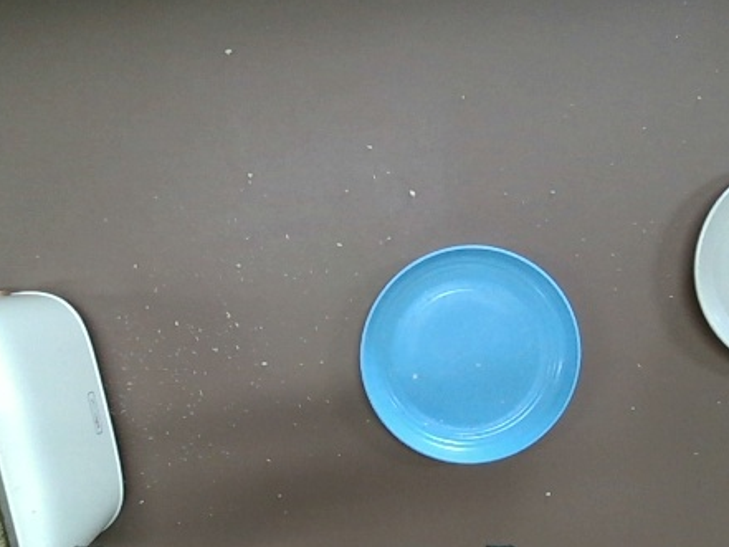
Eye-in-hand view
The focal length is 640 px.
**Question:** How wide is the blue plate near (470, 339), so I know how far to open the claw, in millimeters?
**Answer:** 196 millimeters.

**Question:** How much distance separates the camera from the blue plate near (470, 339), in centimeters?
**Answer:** 58.7 centimeters.

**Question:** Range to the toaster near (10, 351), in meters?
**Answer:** 0.448 meters.

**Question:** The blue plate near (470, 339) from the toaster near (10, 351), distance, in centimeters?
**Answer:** 37.8 centimeters.

